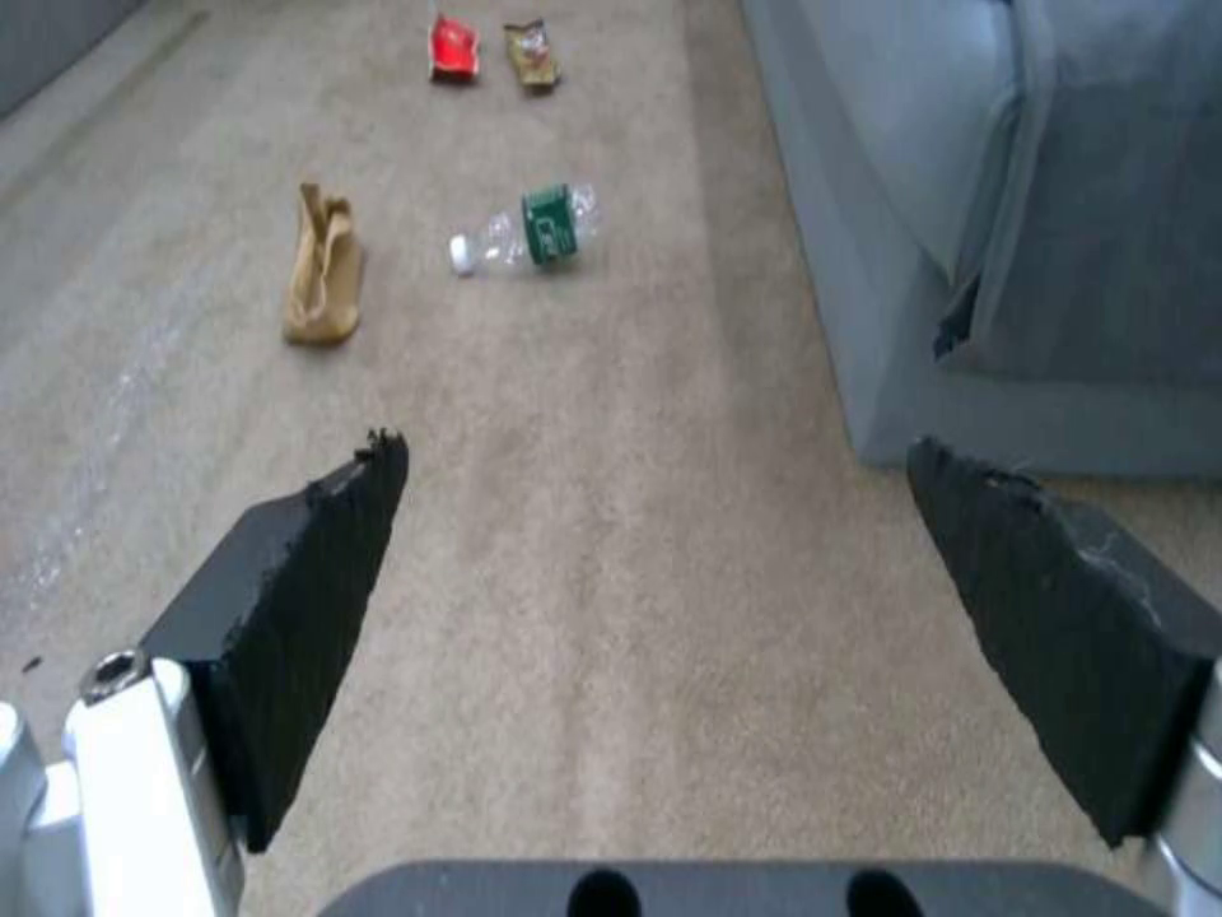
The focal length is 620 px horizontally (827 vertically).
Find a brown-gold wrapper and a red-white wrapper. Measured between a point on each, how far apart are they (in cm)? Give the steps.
Brown-gold wrapper: at (532, 54), depth ≈ 107.7 cm
Red-white wrapper: at (452, 49), depth ≈ 103.1 cm
Difference across the image ≈ 12.9 cm
Depth difference = 107.7 − 103.1 = 4.6 cm
Straight-line distance = √(difference across the image² + depth difference²) = √(12.9² + 4.6²) = 13.7 cm
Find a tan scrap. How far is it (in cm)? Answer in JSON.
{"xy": [322, 266], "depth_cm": 69.5}
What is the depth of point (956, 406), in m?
0.504
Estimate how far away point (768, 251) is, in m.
0.757
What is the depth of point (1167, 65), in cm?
32.3
